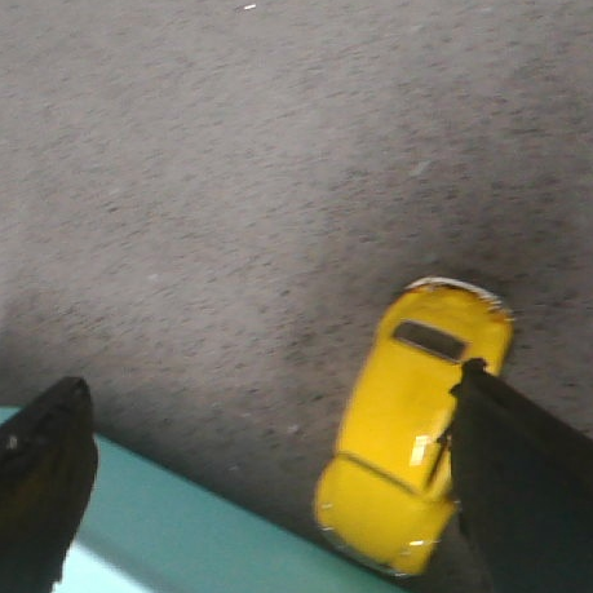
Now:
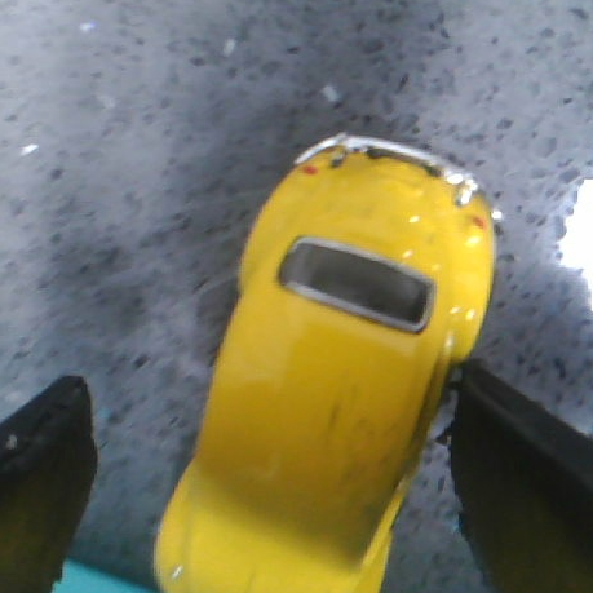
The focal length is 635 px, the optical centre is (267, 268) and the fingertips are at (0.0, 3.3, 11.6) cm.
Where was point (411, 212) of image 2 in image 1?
[462, 312]
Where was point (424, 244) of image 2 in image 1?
[467, 326]
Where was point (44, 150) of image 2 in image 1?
[280, 281]
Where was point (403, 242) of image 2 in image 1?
[456, 324]
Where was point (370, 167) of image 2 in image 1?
[443, 291]
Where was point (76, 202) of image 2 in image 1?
[293, 308]
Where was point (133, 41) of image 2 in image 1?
[332, 229]
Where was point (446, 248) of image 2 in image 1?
[479, 329]
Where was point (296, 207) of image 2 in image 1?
[403, 302]
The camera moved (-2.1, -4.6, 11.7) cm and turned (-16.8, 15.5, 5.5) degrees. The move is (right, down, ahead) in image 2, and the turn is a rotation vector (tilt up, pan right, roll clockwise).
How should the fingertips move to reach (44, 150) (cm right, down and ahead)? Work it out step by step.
In image 1: (280, 281)
Lens distortion: small
With the camera's turn undone = (280, 281) rotated by (16.8, -15.5, -5.5) degrees = (93, 94)
Disparity in y = 94 − 150 = -56 px
Pixels from centre = 94 − 268 = -174 px
Depth = (focal length × move down − pixels from centre × move ahead) ÷ disparity = (635 × (-4.6) − (-174) × 11.7) ÷ (-56) = (-2921 − (-2035.8)) ÷ (-56) = -885.2 ÷ (-56) = 15.8 cm
Right of the camera = (x − centre x) × depth ÷ focal length = (44 − 267) × 15.8 ÷ 635 = -5.5 cm
Down from the camera = (y − centre y) × depth ÷ focal length = (150 − 268) × 15.8 ÷ 635 = -2.9 cm
From the fingertips = (right, down, depth) − fingertips = (-5.5, -2.9, 15.8) − (0.0, 3.3, 11.6) = (-5.5, -6.2, 4.2) cm
Would closing now pinch that exact spot? no
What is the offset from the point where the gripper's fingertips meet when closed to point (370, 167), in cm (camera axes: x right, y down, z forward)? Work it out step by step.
In image 1: (443, 291)
Lens distortion: small
With the camera's turn undone = (443, 291) rotated by (16.8, -15.5, -5.5) degrees = (261, 94)
Disparity in x = 261 − 370 = -109 px
Pixels from centre = 261 − 267 = -6 px
Depth = (focal length × move right − pixels from centre × move ahead) ÷ disparity = (635 × (-2.1) − (-6) × 11.7) ÷ (-109) = (-1333.5 − (-70.2)) ÷ (-109) = -1263.3 ÷ (-109) = 11.6 cm
Right of the camera = (x − centre x) × depth ÷ focal length = (370 − 267) × 11.6 ÷ 635 = 1.9 cm
Down from the camera = (y − centre y) × depth ÷ focal length = (167 − 268) × 11.6 ÷ 635 = -1.8 cm
From the fingertips = (right, down, depth) − fingertips = (1.9, -1.8, 11.6) − (0.0, 3.3, 11.6) = (1.9, -5.1, 0.0) cm
Would closing now pinch that exact spot? no
